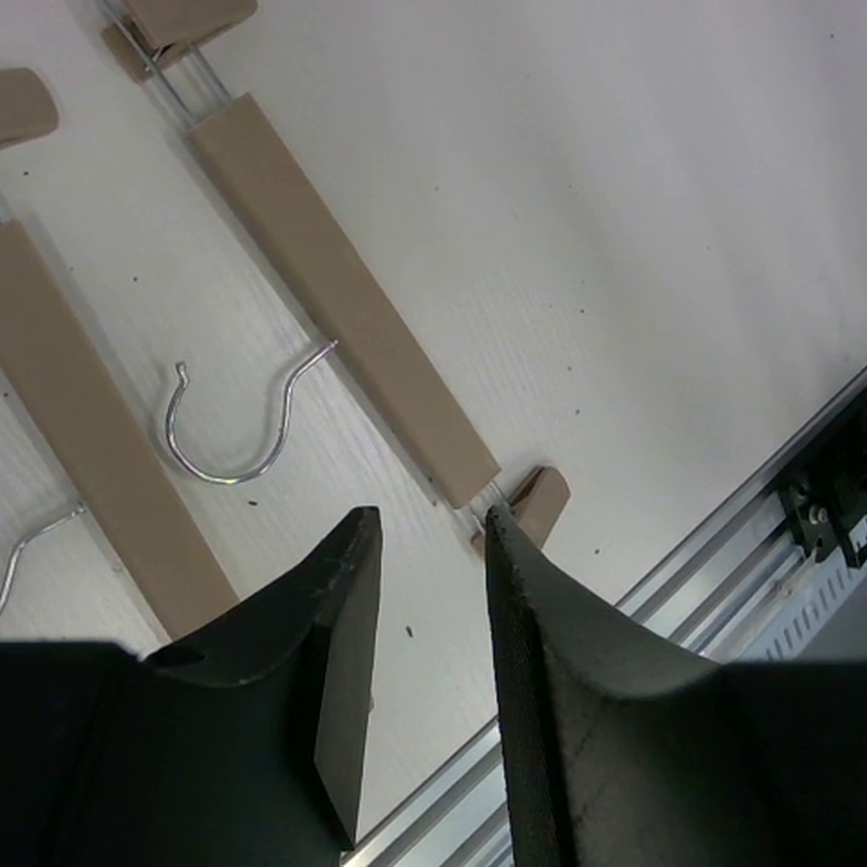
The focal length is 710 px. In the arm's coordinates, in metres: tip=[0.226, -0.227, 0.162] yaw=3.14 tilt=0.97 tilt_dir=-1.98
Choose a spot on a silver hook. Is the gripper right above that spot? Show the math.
Silver hook: at (251, 474)
Going straight down, the gripper lands at: (244, 481)
Error right in the image: about 0.003 m
Error up in the image: about 0.003 m
Image right, in the arm's axes = (cos(yaw), sin(yaw)) = (cos(3.14), sin(3.14)) = (-1.000, 0.002)
Image up, in the arm's axes = (-sin(yaw), cos(yaw)) = (-0.002, -1.000)
Move = error right * image right + error up * image up = 0.003 * (-1.000, 0.002) + 0.003 * (-0.002, -1.000) = (-0.003, -0.003) m
Target = tip + move = (0.226, -0.227) + (-0.003, -0.003) = (0.223, -0.230) m
Distance to move = sqrt((-0.003)^2 + (-0.003)^2) = 0.004 m
Lined up (within 0.02 m)? 0.004 < 0.02, so yes
